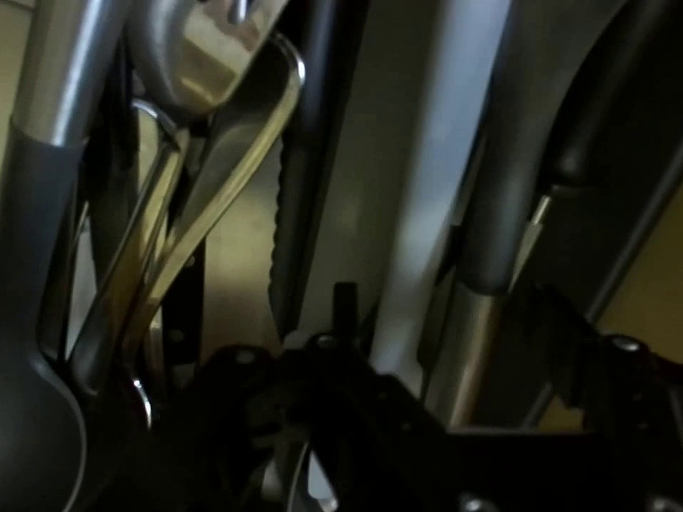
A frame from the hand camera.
What's the depth to the pale grey handle at (x=428, y=192)? No need to be exact. Spell it out.
One hundred seventy millimetres

Of the point at (x=550, y=333) and the point at (x=45, y=395), which sits deeper in the scene?
The point at (x=45, y=395)

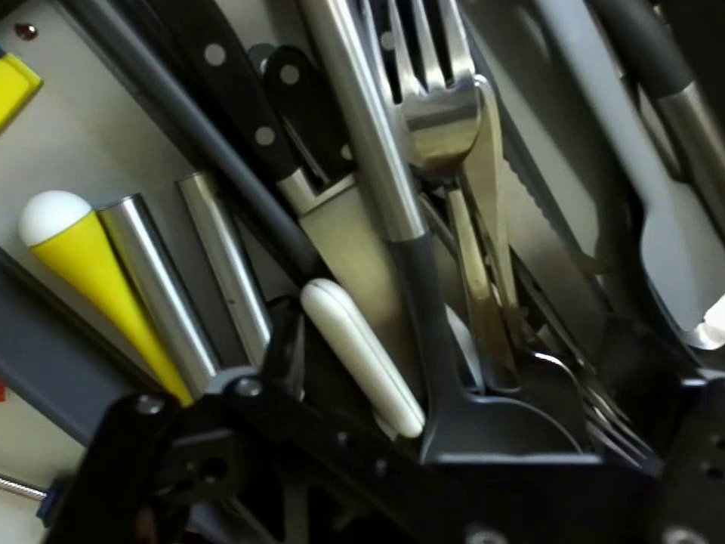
What's the depth to the point at (x=254, y=293)? No need to be exact. Spell it out.
Two hundred forty-one millimetres

Of the ladle at (x=500, y=426) and the point at (x=183, y=258), which sits deeper in the scene?
The ladle at (x=500, y=426)

